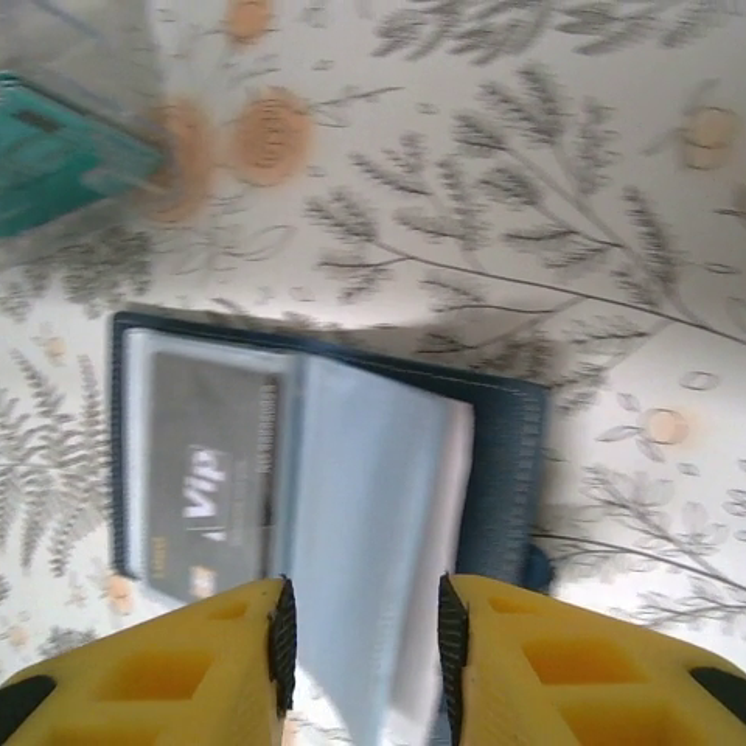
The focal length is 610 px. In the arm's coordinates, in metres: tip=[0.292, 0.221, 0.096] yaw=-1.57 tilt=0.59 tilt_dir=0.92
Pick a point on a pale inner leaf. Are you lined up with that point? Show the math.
Pale inner leaf: pixel (379, 515)
Spot straight below the gripper: (488, 490)
Gap right in the picture ≈ -0.025 m
Gap up in the picture ≈ -0.007 m
Picture right, in the arm's axes = (cos(yaw), sin(yaw)) = (cos(-1.57), sin(-1.57)) = (0.001, -1.000)
Picture up, in the arm's axes = (-sin(yaw), cos(yaw)) = (1.000, 0.001)
Move = gap right · picture right + gap up · picture up = -0.025 · (0.001, -1.000) + (-0.007) · (1.000, 0.001) = (-0.007, 0.025) m
Goal = tip + move = (0.292, 0.221) + (-0.007, 0.025) = (0.285, 0.246) m
Distance to move = √((-0.007)² + 0.025²) = 0.026 m
Lined up (within 0.02 m)? 0.026 ≥ 0.02, so no
